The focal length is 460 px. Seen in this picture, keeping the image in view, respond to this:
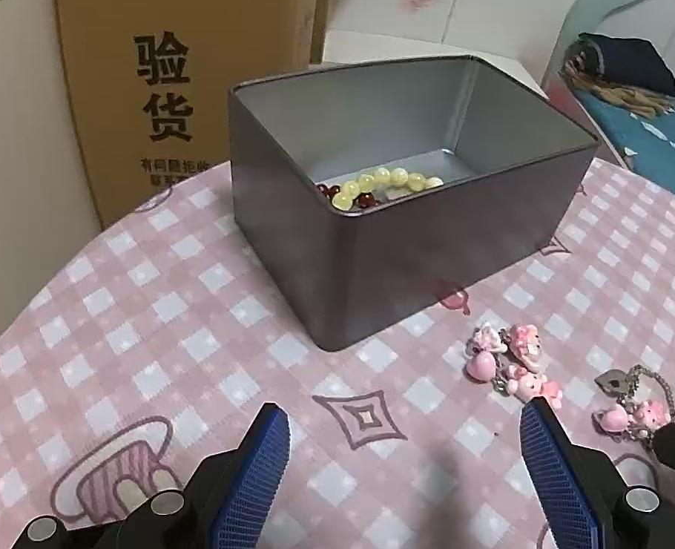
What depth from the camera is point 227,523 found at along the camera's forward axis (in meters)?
0.075

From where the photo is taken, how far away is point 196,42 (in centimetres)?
68.9

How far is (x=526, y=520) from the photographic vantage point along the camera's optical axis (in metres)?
0.134

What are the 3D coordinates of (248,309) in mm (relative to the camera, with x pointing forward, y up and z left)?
(188, -14, 37)

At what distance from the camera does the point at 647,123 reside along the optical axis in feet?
3.618

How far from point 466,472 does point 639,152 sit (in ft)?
3.795

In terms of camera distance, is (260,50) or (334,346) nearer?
(334,346)

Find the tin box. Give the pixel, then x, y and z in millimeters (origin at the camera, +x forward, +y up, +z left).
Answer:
[409,223], at (142, 16, -22)

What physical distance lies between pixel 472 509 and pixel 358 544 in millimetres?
41

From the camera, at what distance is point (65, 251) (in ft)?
2.872

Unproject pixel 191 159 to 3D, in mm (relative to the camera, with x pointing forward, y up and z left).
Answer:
(872, 230, 296)

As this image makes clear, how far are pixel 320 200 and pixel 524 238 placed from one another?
11.7 cm

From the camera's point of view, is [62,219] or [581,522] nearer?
[581,522]

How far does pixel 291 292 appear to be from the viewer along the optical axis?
18.3 centimetres

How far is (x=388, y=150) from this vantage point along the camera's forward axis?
0.838 feet

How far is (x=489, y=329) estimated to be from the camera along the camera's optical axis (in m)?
0.180

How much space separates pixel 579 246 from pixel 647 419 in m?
0.110

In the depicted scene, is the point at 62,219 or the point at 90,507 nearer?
the point at 90,507
